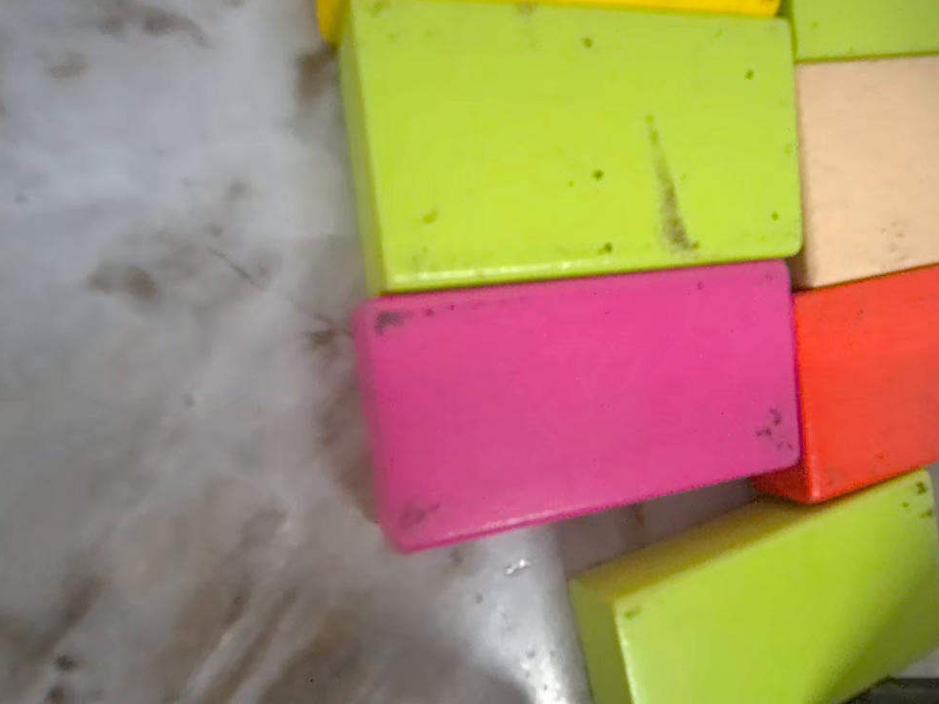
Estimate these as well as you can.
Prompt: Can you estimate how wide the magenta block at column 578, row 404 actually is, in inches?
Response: 1.1 in

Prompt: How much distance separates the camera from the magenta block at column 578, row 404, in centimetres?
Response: 8.1 cm

